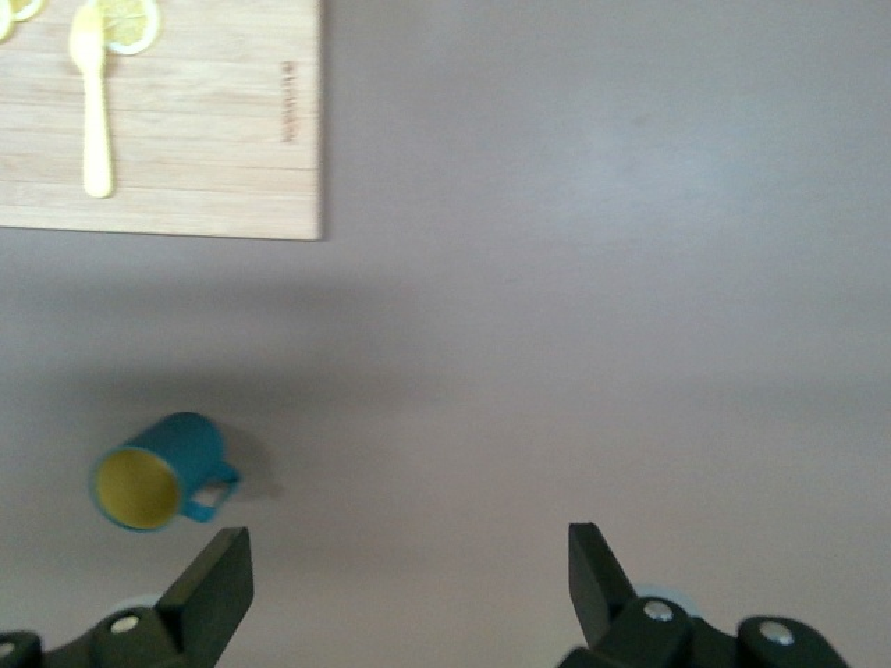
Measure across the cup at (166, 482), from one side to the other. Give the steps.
True size ≈ 8.2 cm
Edge pixels: (139, 436), (185, 515)
Apparent size = √((185 - 139)² + (515 - 436)²) = 91 px
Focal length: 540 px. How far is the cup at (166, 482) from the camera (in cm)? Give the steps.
Distance = focal length × true size / apparent size = 540 × 8.2 / 91 = 48.7 cm
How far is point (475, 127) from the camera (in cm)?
48.9
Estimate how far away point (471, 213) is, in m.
0.505
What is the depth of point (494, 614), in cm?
59.5
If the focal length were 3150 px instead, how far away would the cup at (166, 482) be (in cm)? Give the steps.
Distance = focal length × true size / apparent size = 3150 × 8.2 / 91 = 283.8 cm
